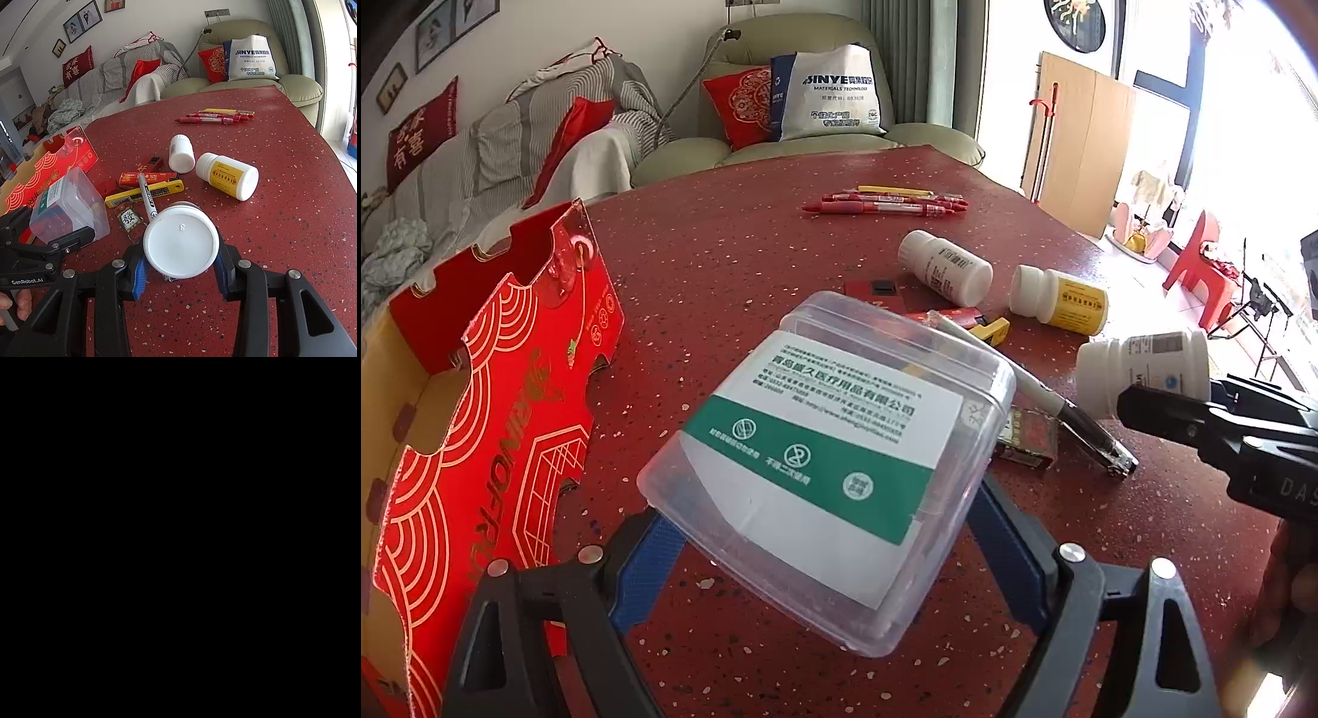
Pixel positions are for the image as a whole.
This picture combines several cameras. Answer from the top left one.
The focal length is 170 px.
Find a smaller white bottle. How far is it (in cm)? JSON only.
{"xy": [181, 154], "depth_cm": 19.8}
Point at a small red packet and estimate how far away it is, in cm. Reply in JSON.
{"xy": [129, 221], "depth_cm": 17.2}
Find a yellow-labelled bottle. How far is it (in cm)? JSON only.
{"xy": [228, 176], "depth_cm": 15.3}
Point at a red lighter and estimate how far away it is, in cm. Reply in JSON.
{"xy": [147, 177], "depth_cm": 20.6}
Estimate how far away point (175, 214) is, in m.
0.075
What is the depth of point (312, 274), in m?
0.091
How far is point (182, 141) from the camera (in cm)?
21.7
